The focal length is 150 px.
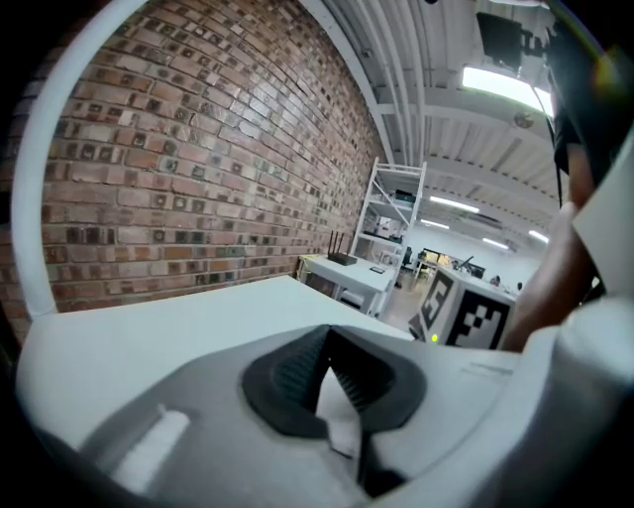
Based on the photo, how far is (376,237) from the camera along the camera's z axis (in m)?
1.66

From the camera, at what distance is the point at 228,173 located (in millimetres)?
504

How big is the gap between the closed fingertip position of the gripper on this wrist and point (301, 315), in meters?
0.31

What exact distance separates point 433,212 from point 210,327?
5541mm

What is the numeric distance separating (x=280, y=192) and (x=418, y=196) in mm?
1385

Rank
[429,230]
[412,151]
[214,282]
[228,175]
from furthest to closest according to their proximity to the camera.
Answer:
1. [429,230]
2. [412,151]
3. [214,282]
4. [228,175]

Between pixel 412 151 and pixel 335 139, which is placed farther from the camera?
pixel 412 151

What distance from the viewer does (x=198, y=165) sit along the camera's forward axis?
0.40 m

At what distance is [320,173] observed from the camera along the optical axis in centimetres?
94.8

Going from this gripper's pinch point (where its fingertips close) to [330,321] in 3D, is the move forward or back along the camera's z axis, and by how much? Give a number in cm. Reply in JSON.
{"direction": "forward", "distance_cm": 28.0}

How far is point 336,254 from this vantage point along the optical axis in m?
1.18

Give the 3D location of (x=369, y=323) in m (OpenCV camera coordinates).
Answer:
(0.154, 0.220, 0.419)

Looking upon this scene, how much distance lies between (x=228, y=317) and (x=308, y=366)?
30.1 cm

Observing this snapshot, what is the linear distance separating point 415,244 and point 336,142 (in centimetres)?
510.8

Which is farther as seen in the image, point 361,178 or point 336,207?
point 361,178

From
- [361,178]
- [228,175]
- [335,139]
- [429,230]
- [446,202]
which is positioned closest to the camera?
[228,175]

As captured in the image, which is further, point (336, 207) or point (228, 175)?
point (336, 207)

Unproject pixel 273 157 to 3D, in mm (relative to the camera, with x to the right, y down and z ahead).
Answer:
(-225, -466, 640)

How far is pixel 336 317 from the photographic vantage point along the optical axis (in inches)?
16.58

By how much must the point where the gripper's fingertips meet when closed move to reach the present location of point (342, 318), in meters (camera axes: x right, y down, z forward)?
(0.058, 0.144, 0.307)

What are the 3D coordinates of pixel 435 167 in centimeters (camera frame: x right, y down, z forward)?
(208.6, -154.3, 207.6)

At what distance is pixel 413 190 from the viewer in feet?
5.71

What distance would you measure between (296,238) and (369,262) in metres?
0.82

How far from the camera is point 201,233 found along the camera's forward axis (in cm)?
49.6

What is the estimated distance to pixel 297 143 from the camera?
716mm

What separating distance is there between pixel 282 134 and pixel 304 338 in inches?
33.88

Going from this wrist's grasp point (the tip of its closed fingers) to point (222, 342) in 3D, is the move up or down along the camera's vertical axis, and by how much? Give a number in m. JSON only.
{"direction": "down", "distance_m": 0.114}
